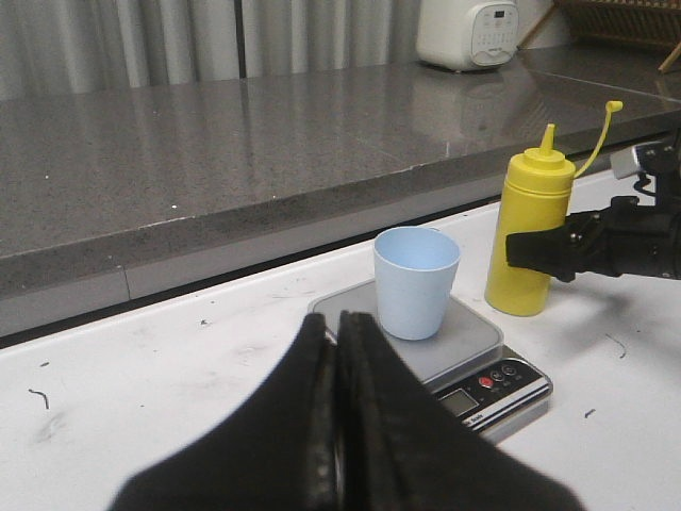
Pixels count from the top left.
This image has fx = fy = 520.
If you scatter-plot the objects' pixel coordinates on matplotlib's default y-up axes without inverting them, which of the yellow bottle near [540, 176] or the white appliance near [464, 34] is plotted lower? The white appliance.
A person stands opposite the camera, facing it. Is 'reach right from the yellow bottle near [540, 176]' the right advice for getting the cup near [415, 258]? Yes.
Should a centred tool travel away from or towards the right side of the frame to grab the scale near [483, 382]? Towards.
